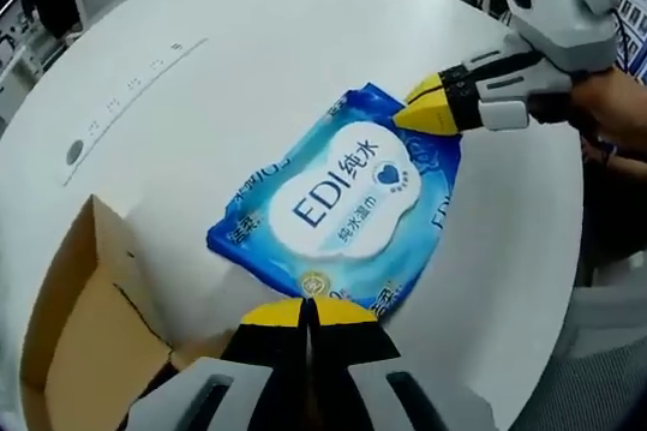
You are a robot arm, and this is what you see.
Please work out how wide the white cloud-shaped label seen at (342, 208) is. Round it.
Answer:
Around 6 cm
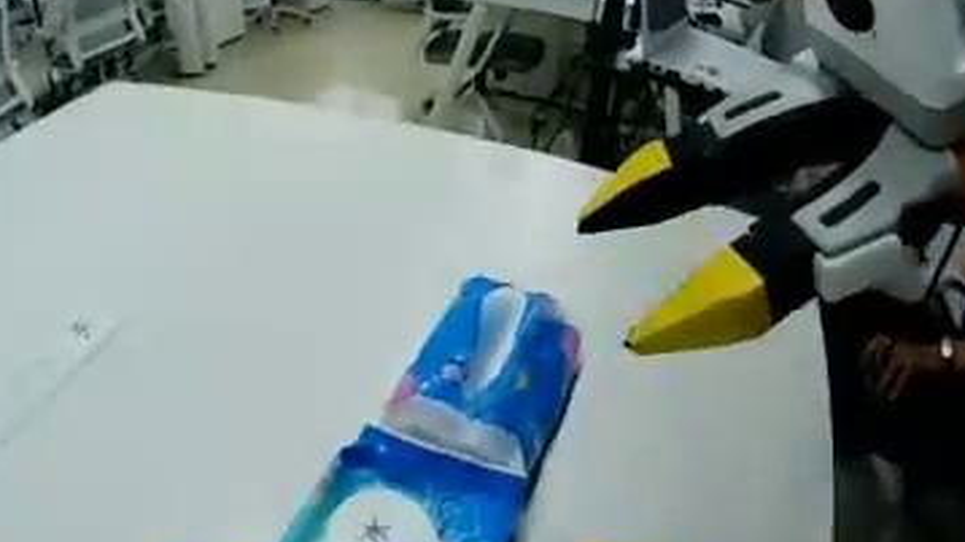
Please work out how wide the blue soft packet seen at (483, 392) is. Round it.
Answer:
Around 10 cm
